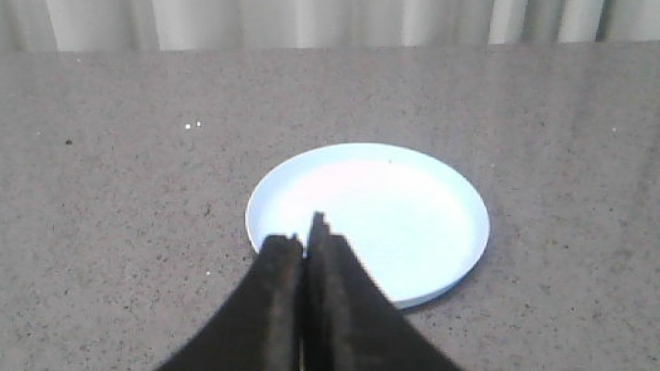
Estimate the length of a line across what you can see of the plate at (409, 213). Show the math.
Real size ≈ 18.1 cm
Opposite edges: (268, 173), (478, 257)
Size in pixels = √((478 − 268)² + (257 − 173)²) = 226 px
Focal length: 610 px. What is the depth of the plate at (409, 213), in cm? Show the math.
Distance from the camera = focal length × real size ÷ size in pixels = 610 × 18.1 ÷ 226 = 48.9 cm
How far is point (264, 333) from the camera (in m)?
0.08
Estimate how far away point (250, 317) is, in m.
0.09
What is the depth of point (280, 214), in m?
0.50
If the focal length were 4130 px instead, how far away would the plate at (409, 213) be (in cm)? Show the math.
Distance from the camera = focal length × real size ÷ size in pixels = 4130 × 18.1 ÷ 226 = 330.8 cm
